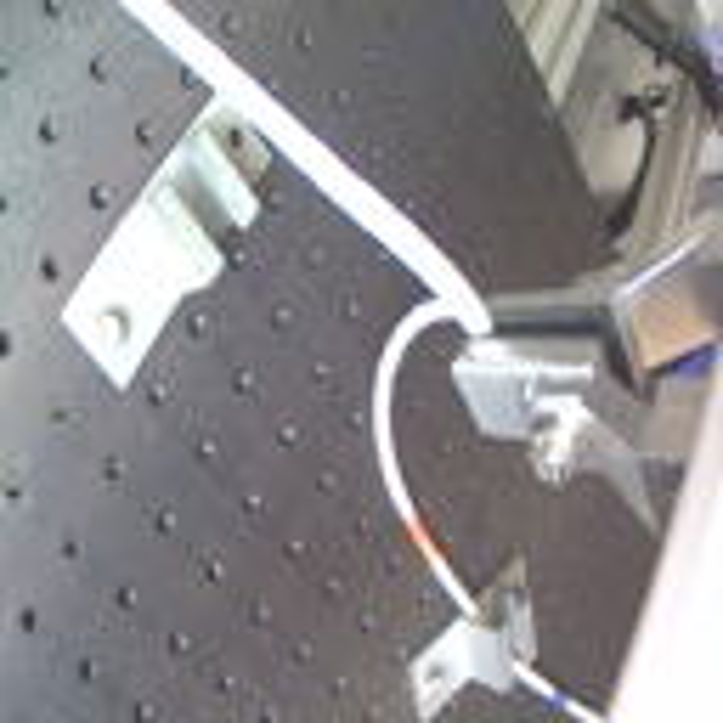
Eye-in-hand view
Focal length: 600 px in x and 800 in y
Q: I'm wondering how far the point at (550,177) is from the point at (578,691). (in centimeters) Round it.
A: 26 centimetres.
Q: which is nearer, the point at (53,110) or the point at (578,691)
A: The point at (53,110).
Q: Check the photo: how much farther is the point at (578,223) than the point at (398,279), in centimeters? Round it.
A: 10 centimetres.
Q: What's nearer the camera in this picture, the point at (550,177) or the point at (420,336)?
A: The point at (420,336).
Q: Let me know the depth of the point at (364,533). (in centimeters) Round it.
A: 26 centimetres.
Q: Estimate the distance that separates the point at (420,336) and the point at (53,110). (in centimeters) Round it.
A: 18 centimetres.
